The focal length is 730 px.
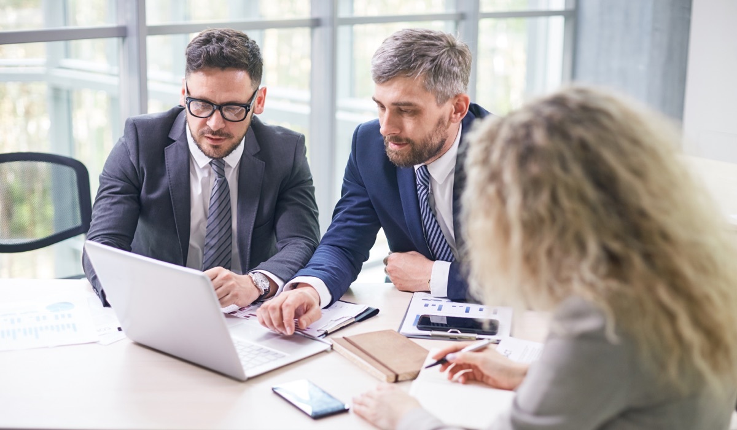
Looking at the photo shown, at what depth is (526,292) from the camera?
111cm

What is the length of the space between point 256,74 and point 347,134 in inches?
78.6

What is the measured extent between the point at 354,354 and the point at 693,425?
754 mm

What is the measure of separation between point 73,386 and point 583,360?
1.04 m

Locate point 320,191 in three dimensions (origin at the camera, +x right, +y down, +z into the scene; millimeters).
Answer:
(-265, -132, 4059)

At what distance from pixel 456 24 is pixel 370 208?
110 inches

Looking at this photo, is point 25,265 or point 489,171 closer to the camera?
point 489,171

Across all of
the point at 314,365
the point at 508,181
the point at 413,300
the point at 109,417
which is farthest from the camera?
the point at 413,300

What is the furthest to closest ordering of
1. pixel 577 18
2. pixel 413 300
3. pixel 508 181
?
pixel 577 18 > pixel 413 300 > pixel 508 181

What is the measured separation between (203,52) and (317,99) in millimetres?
1835

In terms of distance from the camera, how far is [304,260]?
2203 millimetres

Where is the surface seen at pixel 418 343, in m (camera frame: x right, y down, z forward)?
(0.12, 0.31, 1.75)

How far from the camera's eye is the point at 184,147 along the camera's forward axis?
2305mm

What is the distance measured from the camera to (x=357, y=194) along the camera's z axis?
93.0 inches

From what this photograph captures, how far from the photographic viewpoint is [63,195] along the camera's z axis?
253 centimetres

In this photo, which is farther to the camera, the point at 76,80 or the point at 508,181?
the point at 76,80

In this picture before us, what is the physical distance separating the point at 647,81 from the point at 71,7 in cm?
407

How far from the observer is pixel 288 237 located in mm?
2307

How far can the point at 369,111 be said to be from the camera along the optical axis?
171 inches

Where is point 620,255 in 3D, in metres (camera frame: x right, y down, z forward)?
(0.35, 0.06, 1.01)

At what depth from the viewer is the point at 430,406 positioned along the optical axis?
140 centimetres

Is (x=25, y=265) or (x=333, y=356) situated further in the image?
(x=25, y=265)

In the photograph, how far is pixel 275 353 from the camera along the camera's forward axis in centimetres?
166
